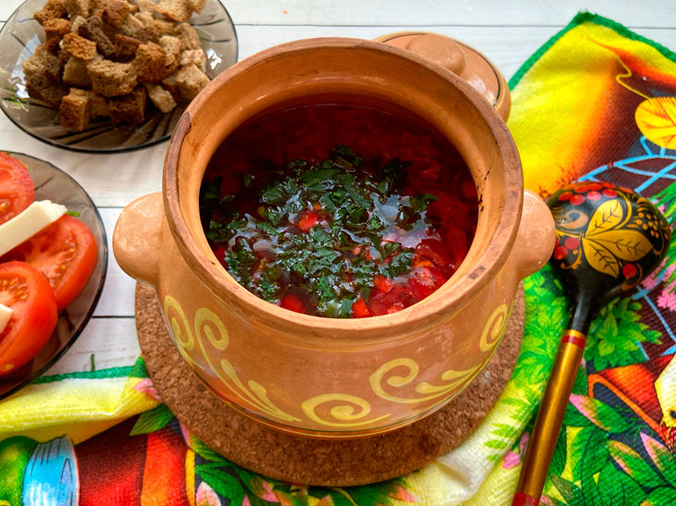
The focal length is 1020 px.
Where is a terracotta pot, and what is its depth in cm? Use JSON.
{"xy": [313, 346], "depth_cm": 42.7}
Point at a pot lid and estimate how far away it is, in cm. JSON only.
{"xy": [457, 64], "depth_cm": 59.3}
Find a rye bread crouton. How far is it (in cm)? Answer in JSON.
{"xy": [112, 78], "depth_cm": 64.5}
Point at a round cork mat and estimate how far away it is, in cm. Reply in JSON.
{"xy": [313, 450], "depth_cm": 53.8}
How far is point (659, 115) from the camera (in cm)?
67.1
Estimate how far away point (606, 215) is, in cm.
59.7
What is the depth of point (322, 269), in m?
0.473
